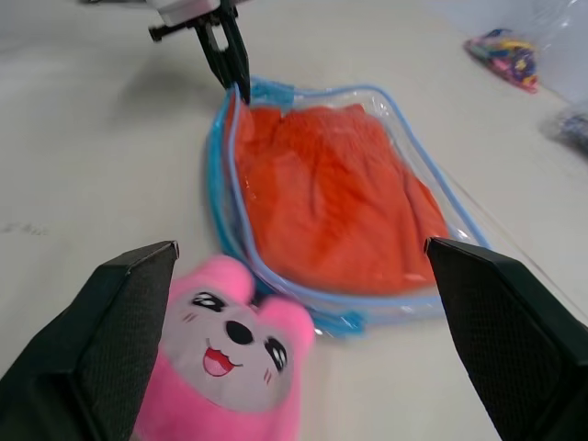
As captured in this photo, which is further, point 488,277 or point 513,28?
point 513,28

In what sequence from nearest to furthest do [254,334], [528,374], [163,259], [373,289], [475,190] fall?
[528,374] → [163,259] → [254,334] → [373,289] → [475,190]

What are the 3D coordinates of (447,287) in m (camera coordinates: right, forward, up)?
(0.041, 0.092, -0.017)

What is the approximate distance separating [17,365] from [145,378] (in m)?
0.029

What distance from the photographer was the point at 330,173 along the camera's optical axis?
290 millimetres

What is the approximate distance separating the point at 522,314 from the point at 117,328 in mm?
72

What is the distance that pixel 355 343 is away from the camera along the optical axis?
219 millimetres

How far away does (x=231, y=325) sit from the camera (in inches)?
6.29

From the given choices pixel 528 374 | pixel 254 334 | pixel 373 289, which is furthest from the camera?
pixel 373 289

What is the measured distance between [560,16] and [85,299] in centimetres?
81.9

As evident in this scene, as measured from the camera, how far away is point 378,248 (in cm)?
25.6

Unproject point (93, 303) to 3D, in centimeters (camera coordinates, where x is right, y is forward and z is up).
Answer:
(-3.4, 6.4, -1.5)

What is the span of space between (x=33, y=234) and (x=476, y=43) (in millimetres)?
760

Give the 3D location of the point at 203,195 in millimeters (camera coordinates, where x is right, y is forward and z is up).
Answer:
(-64, 276, 18)

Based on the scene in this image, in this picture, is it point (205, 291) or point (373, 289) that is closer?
point (205, 291)

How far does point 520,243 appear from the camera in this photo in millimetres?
320

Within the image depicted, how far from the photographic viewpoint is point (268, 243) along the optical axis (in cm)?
23.8

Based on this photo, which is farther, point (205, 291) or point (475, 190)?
point (475, 190)

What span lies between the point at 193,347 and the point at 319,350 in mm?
91

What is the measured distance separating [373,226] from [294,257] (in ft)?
0.226

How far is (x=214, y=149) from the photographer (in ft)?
0.983

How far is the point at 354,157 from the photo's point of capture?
30.9cm

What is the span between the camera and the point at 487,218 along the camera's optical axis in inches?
13.13
